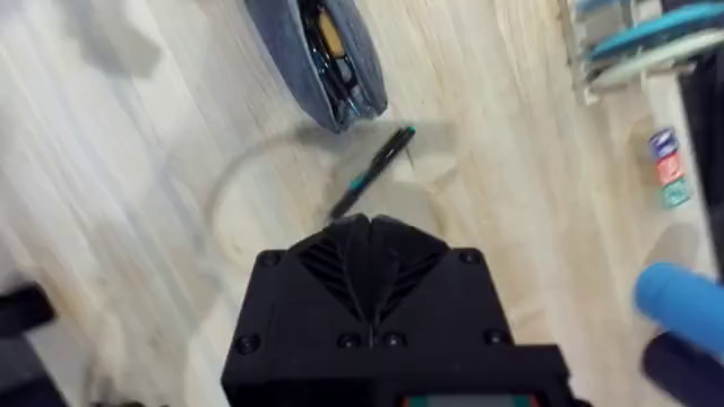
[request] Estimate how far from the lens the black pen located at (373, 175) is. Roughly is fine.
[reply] It's about 17 inches away.
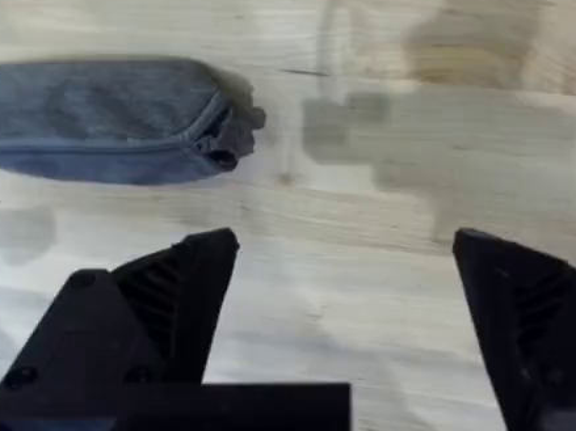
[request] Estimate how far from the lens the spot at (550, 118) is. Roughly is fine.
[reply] It's about 13 inches away.
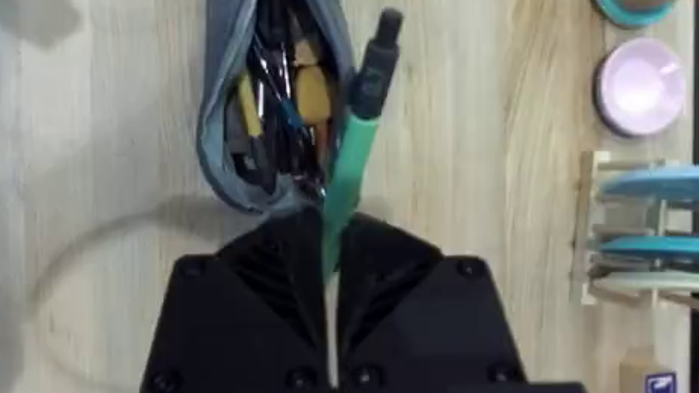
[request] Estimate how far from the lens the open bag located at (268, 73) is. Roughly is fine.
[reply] It's about 15 inches away.
